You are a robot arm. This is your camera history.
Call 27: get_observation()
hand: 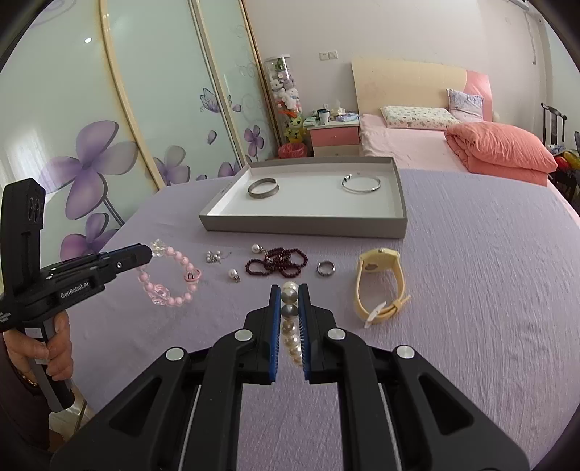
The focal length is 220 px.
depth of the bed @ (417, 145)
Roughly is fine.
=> approximately 119 centimetres
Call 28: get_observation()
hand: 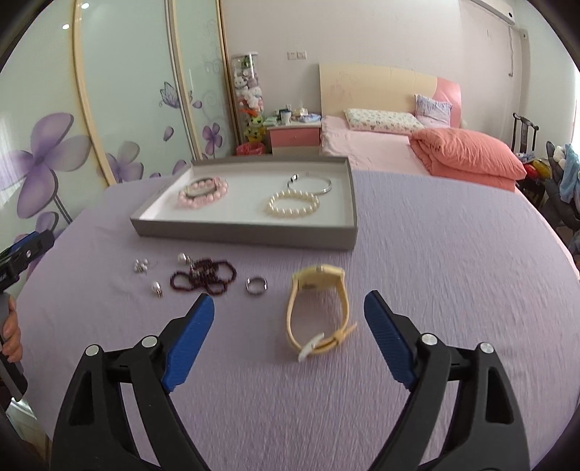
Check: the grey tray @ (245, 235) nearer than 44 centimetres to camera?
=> yes
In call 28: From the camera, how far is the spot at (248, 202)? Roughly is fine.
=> approximately 34 centimetres
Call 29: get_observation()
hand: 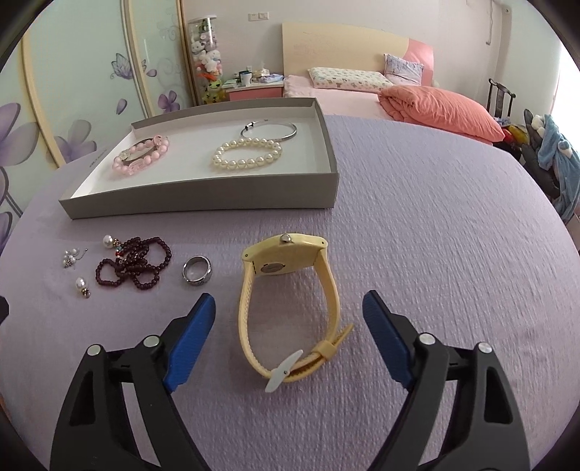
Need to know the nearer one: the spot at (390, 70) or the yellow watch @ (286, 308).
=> the yellow watch @ (286, 308)
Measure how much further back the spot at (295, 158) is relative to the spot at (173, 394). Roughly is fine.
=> approximately 14 centimetres
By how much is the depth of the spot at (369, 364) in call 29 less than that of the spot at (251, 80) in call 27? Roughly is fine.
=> 156 centimetres
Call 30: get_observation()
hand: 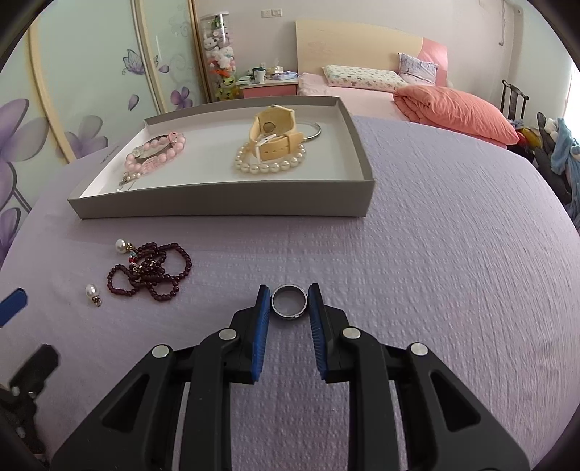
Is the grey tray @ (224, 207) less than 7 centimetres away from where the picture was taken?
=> no
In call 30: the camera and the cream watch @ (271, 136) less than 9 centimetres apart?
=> no
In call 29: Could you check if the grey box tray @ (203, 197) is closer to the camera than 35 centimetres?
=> yes
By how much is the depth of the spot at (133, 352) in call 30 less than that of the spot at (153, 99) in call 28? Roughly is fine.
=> 83 centimetres
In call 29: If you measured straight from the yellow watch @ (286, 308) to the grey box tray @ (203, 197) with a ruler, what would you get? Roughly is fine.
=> approximately 11 centimetres
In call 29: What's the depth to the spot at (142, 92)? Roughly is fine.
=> approximately 97 centimetres
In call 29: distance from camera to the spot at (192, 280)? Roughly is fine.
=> approximately 14 centimetres
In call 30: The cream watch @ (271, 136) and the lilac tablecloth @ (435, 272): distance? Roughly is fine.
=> approximately 18 centimetres
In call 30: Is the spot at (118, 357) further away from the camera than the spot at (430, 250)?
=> no
